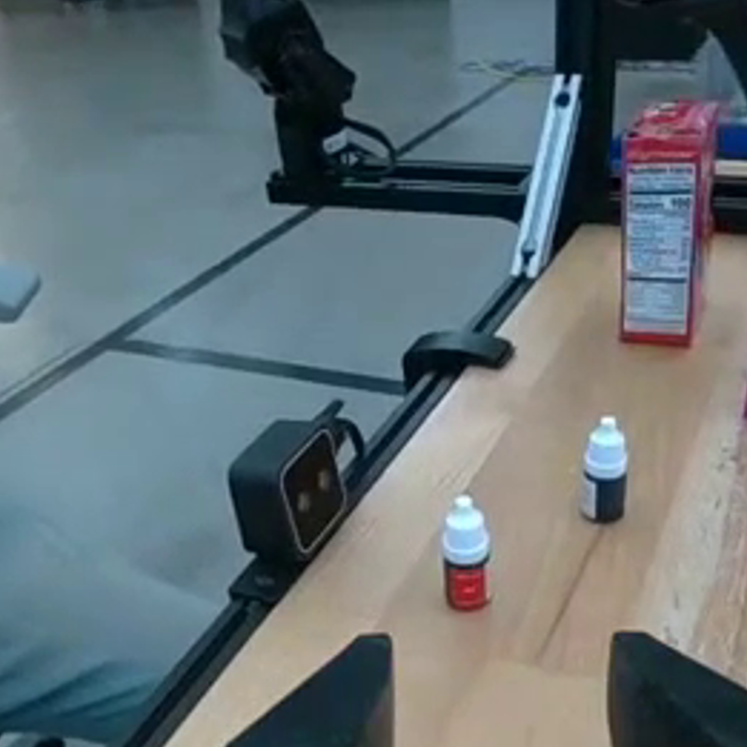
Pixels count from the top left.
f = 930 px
Would a 2 cm slot accommodate the red carton at x=668, y=224 widthwise? (Y/N)
Answer:
N
Check the length of the red carton at x=668, y=224. Answer in cm. Reply in plain English.
Answer:
The maximum extent of the red carton at x=668, y=224 is roughly 13 cm.
Quick one: depth of the red carton at x=668, y=224? Answer in cm. Reply in plain English.
Answer:
The depth at the red carton at x=668, y=224 is 50 cm.
i need the depth for the white-capped small bottle at x=605, y=465
Answer in cm. Reply in plain English.
Answer:
The picture puts the white-capped small bottle at x=605, y=465 at a depth of 40 cm.
